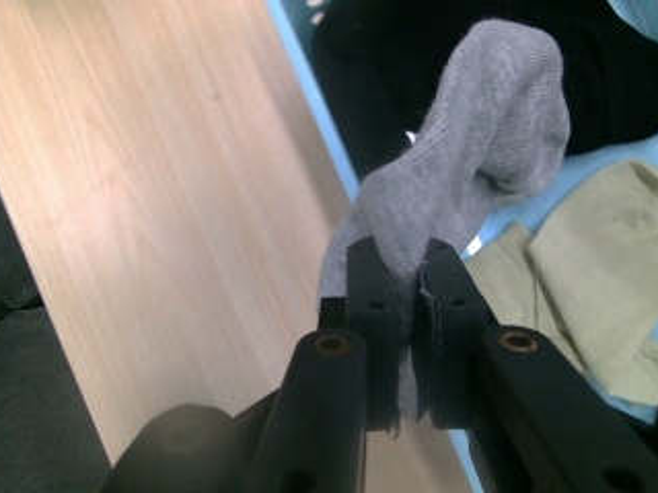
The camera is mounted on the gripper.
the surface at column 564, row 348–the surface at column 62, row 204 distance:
0.311 metres.
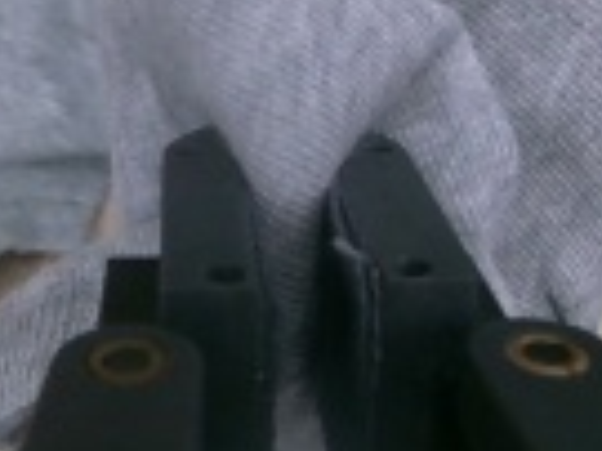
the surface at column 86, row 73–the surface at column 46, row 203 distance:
0.035 metres.
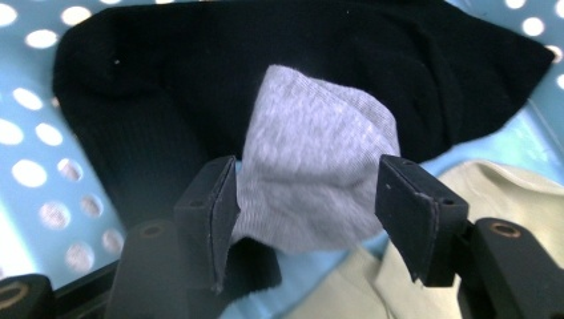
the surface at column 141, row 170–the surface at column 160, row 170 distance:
0.008 metres.
